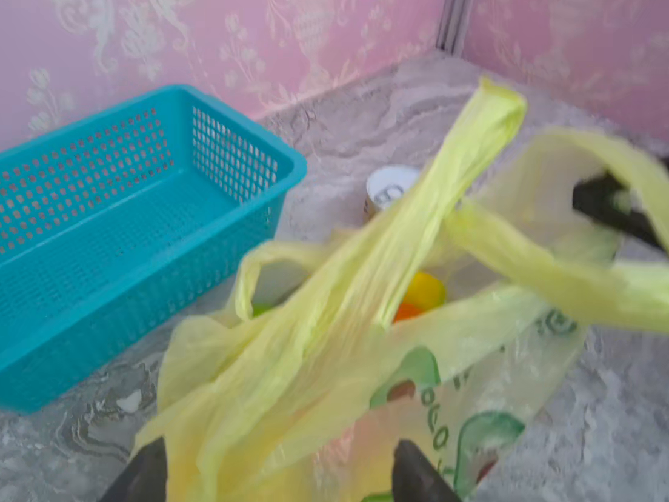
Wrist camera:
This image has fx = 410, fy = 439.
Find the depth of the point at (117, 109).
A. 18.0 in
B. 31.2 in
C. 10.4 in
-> A. 18.0 in
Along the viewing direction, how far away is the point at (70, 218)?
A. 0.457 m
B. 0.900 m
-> A. 0.457 m
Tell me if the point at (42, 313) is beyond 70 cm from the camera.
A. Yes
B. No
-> B. No
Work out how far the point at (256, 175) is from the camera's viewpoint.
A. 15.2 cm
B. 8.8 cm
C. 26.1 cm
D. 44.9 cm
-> D. 44.9 cm
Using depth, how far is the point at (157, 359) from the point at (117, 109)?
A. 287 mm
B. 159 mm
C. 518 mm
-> A. 287 mm
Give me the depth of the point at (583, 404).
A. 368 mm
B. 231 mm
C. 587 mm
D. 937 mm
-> A. 368 mm
